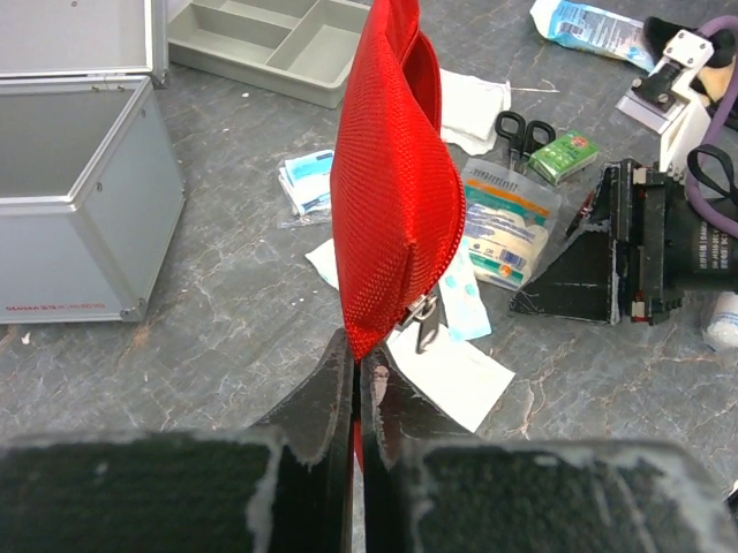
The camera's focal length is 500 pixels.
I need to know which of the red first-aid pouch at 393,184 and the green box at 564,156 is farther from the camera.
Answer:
green box
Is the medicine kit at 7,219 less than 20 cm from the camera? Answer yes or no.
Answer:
no
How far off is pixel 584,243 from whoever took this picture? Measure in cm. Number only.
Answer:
32.3
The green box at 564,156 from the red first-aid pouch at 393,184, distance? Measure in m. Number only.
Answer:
0.415
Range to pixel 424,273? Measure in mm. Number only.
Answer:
103
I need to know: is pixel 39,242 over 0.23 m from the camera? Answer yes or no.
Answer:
yes
